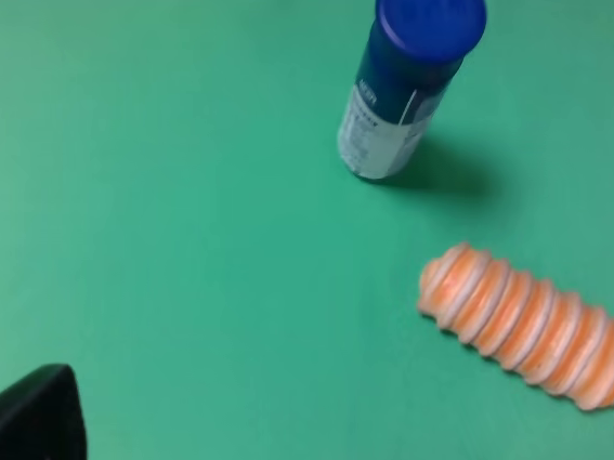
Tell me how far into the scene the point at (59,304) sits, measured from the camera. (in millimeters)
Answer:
420
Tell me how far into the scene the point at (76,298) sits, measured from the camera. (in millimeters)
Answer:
422
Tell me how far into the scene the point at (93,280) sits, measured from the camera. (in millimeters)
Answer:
425
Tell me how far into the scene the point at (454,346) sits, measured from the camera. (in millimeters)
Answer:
428
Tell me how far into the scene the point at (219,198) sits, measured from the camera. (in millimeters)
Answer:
441
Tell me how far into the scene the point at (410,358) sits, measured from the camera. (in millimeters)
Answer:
425
